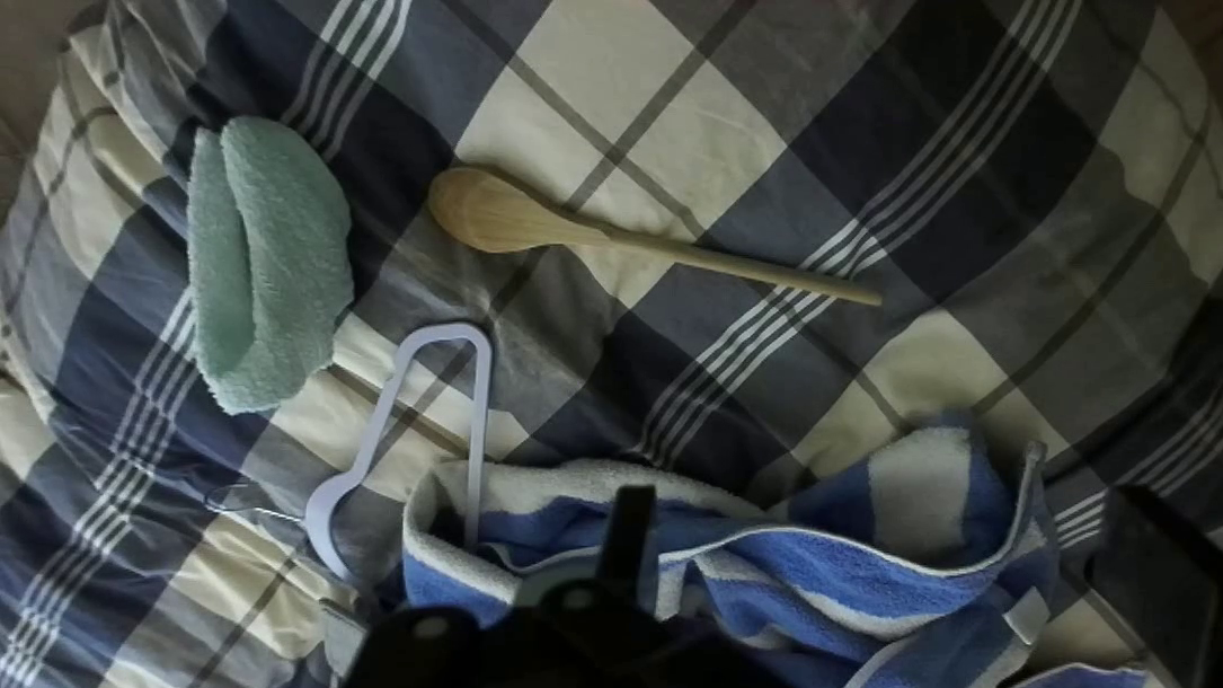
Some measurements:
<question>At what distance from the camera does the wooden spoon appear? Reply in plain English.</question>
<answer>The range from the camera to the wooden spoon is 21.2 in.</answer>
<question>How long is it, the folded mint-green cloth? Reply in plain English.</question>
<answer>Judging from the image, the folded mint-green cloth is about 7.1 in long.</answer>
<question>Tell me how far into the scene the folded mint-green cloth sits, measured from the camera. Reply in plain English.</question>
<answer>The distance between the lens and the folded mint-green cloth is 20.1 in.</answer>
